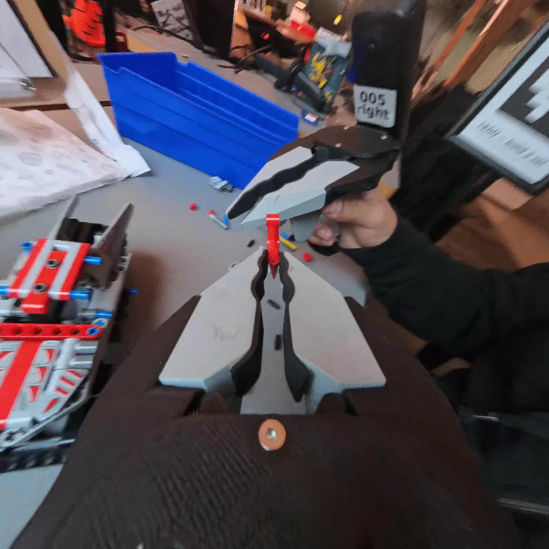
Need depth of the spot at pixel (338, 360) from the camera.
A. 0.070 meters B. 0.143 meters
A
What's the length of the vector from the spot at pixel (338, 360) to the spot at pixel (60, 246)?
A. 0.168 meters B. 0.040 meters C. 0.082 meters
A
Depth reading at the spot at pixel (246, 274)?
A. 0.057 meters B. 0.108 meters
B
Who's closer to the camera, the spot at pixel (60, 246) or the spot at pixel (271, 135)?
A. the spot at pixel (271, 135) B. the spot at pixel (60, 246)
B
Estimate how far from the lens the spot at pixel (457, 112) is.
A. 0.637 meters B. 1.013 meters C. 1.610 meters D. 2.560 meters
B
